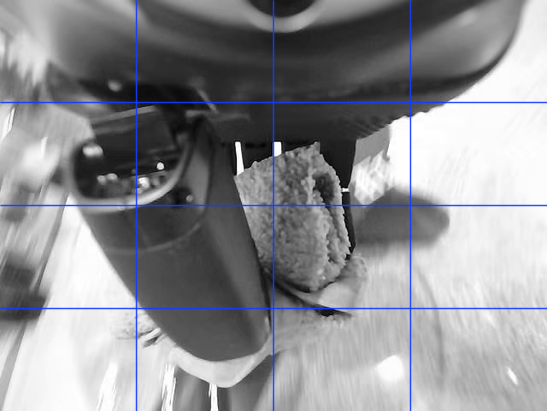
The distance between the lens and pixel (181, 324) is 3.0 in.
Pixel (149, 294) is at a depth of 2.7 in.
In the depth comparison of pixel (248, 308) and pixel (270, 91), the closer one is pixel (270, 91).
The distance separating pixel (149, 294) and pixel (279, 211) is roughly 2.1 in.
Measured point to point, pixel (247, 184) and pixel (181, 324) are 2.2 in apart.
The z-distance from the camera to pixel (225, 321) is 3.1 in.
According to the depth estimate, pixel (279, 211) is 3.9 in from the camera.
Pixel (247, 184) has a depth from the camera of 4.2 in.
